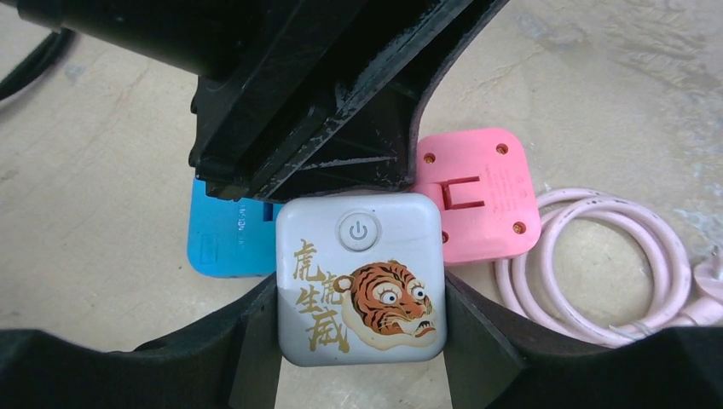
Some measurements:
Not the length, the width: how wide is the glossy tiger-printed white charger cube at (360, 263)? (Unit: cm)
=> Best guess: 5.4 centimeters.
Tell me which of the glossy tiger-printed white charger cube at (360, 263) and the blue plug at (232, 226) is more distant from the lens.
=> The blue plug sits farther back.
